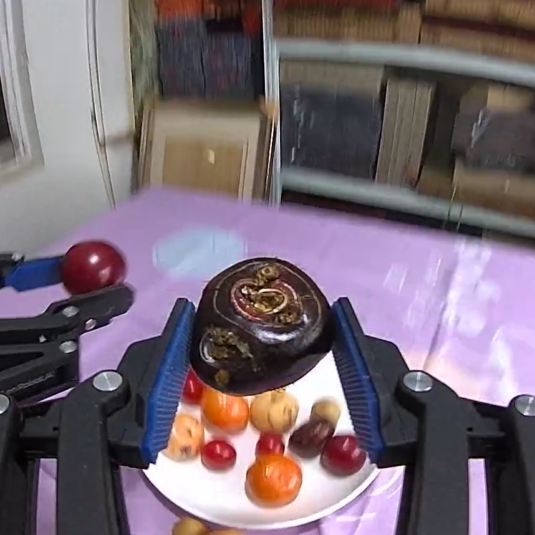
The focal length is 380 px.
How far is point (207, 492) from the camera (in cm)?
27.3
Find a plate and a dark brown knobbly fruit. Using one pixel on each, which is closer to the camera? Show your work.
Plate: at (199, 496), depth ≈ 26.5 cm
Dark brown knobbly fruit: at (261, 328), depth ≈ 10.7 cm
Depths: 10.7 < 26.5
Closer to the camera: dark brown knobbly fruit
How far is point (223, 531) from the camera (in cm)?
22.4
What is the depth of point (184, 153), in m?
1.610
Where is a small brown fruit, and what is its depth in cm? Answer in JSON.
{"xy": [189, 532], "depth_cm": 22.5}
